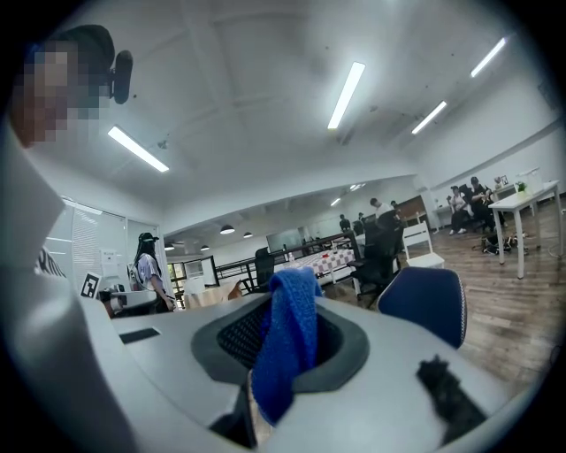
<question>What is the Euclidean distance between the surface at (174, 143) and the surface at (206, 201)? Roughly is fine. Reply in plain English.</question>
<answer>Going straight from the surface at (174, 143) to the surface at (206, 201) covers 1.5 meters.</answer>
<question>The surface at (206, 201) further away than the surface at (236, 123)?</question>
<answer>Yes.</answer>
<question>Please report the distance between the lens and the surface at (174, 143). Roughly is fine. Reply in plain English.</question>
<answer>The distance from the camera to the surface at (174, 143) is 2.1 meters.</answer>
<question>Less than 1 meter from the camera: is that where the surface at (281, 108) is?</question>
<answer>No.</answer>
